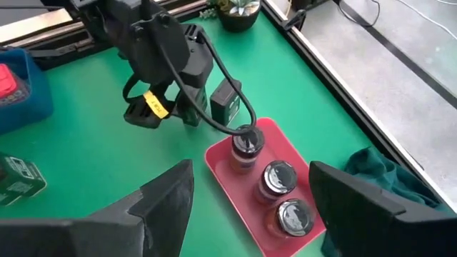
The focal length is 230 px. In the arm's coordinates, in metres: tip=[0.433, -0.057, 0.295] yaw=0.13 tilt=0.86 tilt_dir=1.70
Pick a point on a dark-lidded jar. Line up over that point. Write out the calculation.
Dark-lidded jar: at (248, 143)
Where the gripper would land: (237, 229)
Error right in the picture ≈ 0.013 m
Error up in the picture ≈ 0.098 m
Picture right, in the arm's axes = (cos(yaw), sin(yaw)) = (cos(0.13), sin(0.13)) = (0.992, 0.130)
Picture up, in the arm's axes = (-sin(yaw), cos(yaw)) = (-0.130, 0.992)
Move = error right × picture right + error up × picture up = 0.013 × (0.992, 0.130) + 0.098 × (-0.130, 0.992) = (0.000, 0.099) m
Target = tip + move = (0.433, -0.057) + (0.000, 0.099) = (0.433, 0.042) m
Length of the move = √(0.000² + 0.099²) = 0.099 m
Already lined up (within 0.02 m)? 0.099 ≥ 0.02, so no
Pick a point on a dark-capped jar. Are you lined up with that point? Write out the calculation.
Dark-capped jar: at (289, 218)
Where the gripper would land: (237, 229)
Error right in the picture ≈ 0.060 m
Error up in the picture ≈ 0.002 m
Picture right, in the arm's axes = (cos(yaw), sin(yaw)) = (cos(0.13), sin(0.13)) = (0.992, 0.130)
Picture up, in the arm's axes = (-sin(yaw), cos(yaw)) = (-0.130, 0.992)
Move = error right × picture right + error up × picture up = 0.060 × (0.992, 0.130) + 0.002 × (-0.130, 0.992) = (0.059, 0.010) m
Target = tip + move = (0.433, -0.057) + (0.059, 0.010) = (0.492, -0.047) m
Length of the move = √(0.059² + 0.010²) = 0.060 m
Lined up (within 0.02 m)? 0.060 ≥ 0.02, so no
